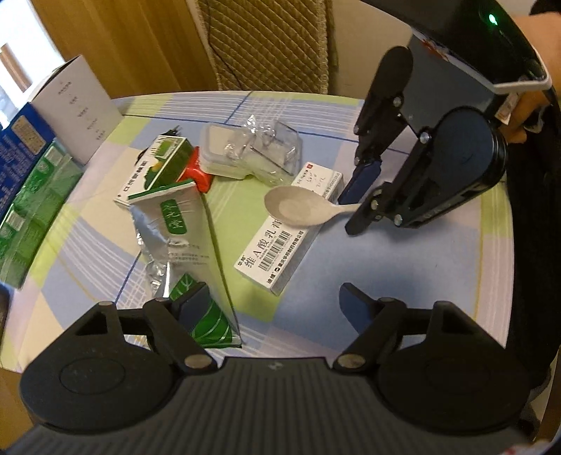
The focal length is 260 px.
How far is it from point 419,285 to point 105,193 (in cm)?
42.5

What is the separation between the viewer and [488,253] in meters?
0.187

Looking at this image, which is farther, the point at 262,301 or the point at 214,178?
the point at 214,178

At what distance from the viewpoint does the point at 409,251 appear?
8.33 inches

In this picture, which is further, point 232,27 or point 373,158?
point 232,27

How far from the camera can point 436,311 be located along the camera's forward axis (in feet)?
0.254

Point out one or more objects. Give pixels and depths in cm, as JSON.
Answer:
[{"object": "green-and-white carton", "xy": [158, 168], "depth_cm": 29.2}, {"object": "white box", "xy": [77, 109], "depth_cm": 34.3}, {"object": "spoon", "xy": [298, 210], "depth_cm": 21.1}, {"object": "silver foil pouch", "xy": [175, 228], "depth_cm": 22.8}, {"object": "padded chair", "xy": [270, 46], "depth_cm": 66.7}]

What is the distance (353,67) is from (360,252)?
74.5cm

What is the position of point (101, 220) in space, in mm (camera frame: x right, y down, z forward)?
(-249, -3, 315)

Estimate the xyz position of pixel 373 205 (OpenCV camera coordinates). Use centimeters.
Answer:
(7.1, -1.3, 18.0)

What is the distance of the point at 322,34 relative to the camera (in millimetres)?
572

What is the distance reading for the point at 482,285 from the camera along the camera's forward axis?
6.94 inches

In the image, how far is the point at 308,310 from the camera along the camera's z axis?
20.7 centimetres

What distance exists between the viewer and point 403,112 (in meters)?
0.146

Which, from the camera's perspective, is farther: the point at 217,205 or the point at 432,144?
the point at 217,205

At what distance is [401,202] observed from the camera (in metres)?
0.160

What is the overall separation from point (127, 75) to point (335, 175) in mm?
694

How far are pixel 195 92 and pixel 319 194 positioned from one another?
0.346m
